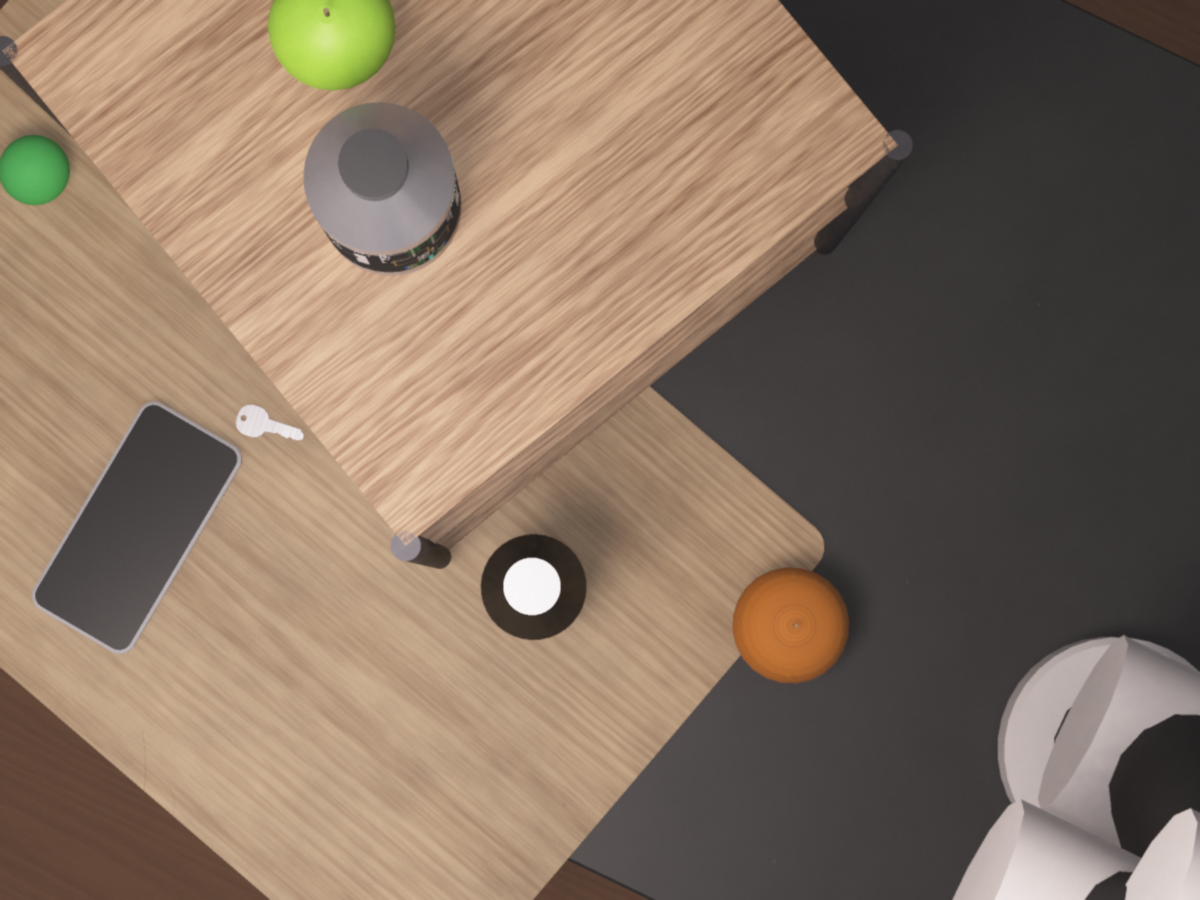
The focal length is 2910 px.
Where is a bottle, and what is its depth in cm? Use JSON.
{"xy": [533, 587], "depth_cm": 155.0}
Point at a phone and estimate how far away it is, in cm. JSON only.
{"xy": [137, 527], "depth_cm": 177.1}
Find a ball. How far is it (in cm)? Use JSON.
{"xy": [34, 170], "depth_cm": 174.7}
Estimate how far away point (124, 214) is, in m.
1.79
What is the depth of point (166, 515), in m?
1.77
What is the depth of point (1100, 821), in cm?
156.0
